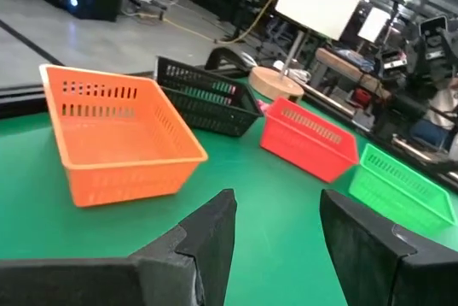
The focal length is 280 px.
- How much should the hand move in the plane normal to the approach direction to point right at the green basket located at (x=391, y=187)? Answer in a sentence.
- To center the green basket located at (x=391, y=187) on the tool axis, the gripper moves 19.6 centimetres to the right and 13.0 centimetres down.
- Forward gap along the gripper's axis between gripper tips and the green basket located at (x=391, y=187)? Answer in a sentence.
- The green basket located at (x=391, y=187) is 27.3 centimetres ahead.
